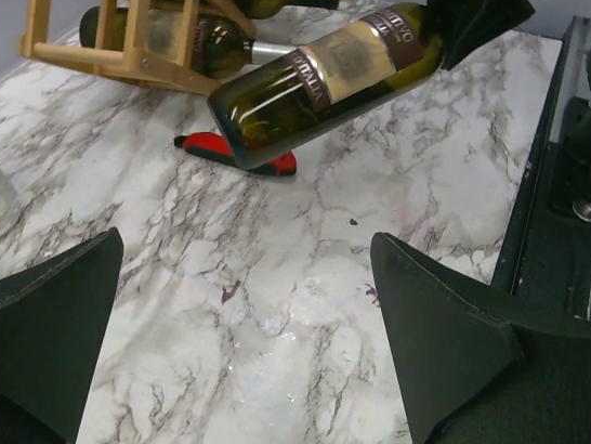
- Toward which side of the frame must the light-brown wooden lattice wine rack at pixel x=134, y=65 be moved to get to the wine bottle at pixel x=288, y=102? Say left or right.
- right
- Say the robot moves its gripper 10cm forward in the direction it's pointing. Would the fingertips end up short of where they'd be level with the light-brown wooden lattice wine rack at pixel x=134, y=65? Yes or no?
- yes
